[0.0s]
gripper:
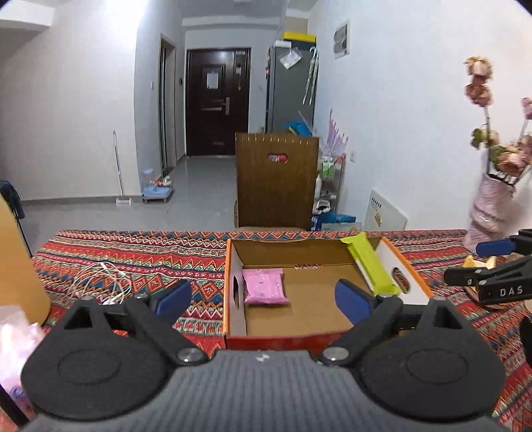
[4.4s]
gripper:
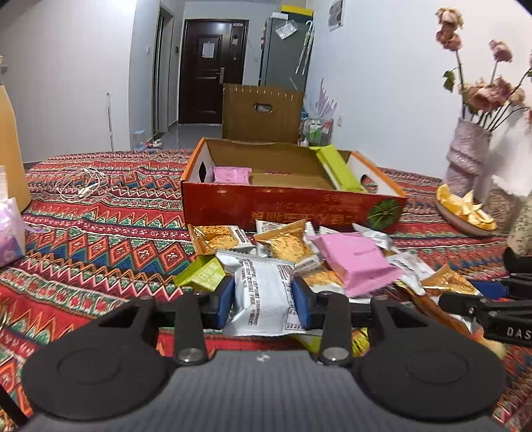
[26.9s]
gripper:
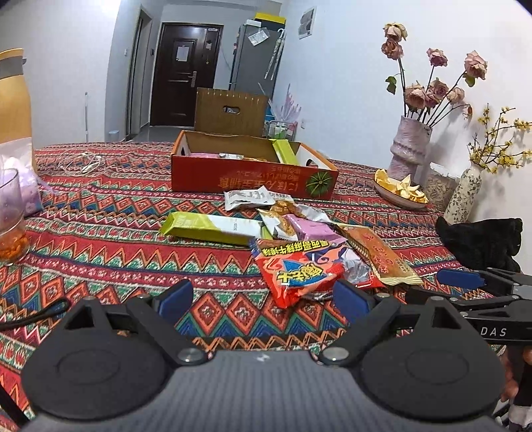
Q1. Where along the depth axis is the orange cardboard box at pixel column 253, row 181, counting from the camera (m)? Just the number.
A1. 0.46

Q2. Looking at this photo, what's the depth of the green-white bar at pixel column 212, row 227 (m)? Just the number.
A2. 0.32

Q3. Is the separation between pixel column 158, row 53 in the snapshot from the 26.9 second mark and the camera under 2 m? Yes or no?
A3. no

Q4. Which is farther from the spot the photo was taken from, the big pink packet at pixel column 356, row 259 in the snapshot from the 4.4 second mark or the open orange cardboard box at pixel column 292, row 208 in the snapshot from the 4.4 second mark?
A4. open orange cardboard box

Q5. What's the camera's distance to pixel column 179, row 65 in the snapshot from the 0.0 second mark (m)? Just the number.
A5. 3.51

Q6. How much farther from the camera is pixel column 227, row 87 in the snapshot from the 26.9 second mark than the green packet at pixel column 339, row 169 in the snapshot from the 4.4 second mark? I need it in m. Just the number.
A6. 3.82

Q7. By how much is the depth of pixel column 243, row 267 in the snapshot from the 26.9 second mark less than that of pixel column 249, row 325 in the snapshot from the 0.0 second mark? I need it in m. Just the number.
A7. 0.07

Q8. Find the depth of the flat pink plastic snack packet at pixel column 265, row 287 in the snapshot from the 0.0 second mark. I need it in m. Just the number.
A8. 0.42

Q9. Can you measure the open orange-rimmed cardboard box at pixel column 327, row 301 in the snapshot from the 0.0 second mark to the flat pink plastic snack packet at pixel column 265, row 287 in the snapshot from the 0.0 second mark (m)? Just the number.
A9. 0.12

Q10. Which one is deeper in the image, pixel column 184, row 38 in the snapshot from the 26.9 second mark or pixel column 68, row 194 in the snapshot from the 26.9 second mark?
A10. pixel column 184, row 38 in the snapshot from the 26.9 second mark

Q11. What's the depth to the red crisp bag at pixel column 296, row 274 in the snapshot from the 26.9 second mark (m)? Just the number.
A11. 0.26

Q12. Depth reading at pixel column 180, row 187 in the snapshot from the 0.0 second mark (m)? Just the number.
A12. 3.05

